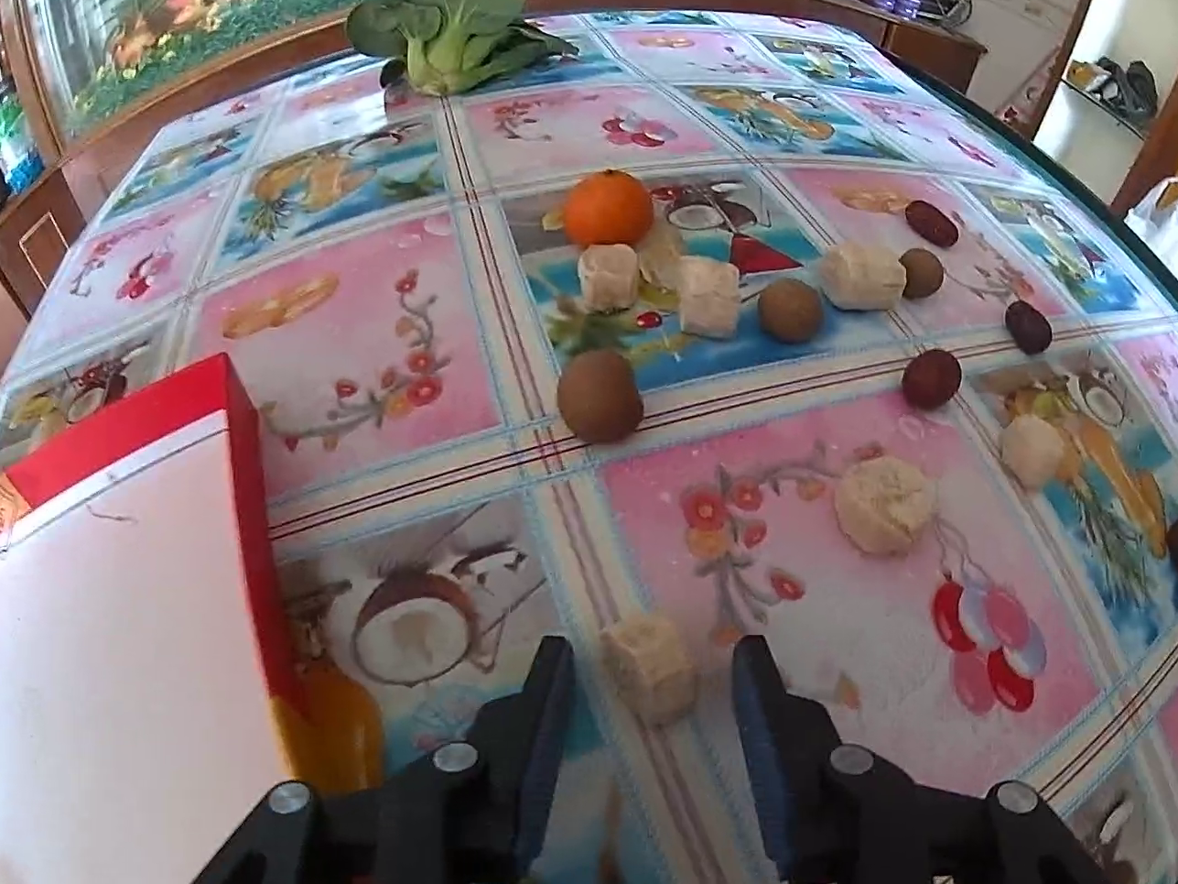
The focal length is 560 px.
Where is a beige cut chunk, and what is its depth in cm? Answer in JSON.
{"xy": [647, 660], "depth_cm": 11.9}
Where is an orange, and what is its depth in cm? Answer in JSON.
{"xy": [607, 209], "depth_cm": 18.0}
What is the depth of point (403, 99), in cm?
29.0
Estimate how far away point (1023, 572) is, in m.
0.148
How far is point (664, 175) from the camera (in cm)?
23.6
